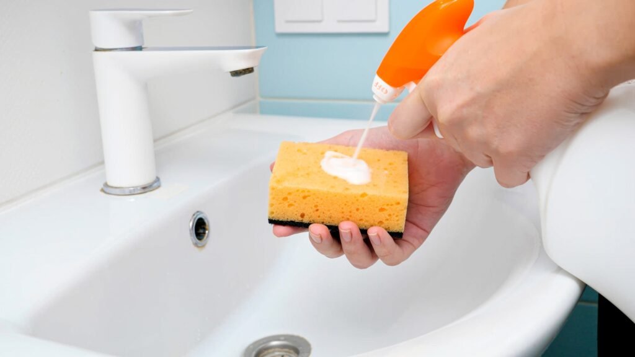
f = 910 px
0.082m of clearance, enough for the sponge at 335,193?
yes

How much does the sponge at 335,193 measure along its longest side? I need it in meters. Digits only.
0.099

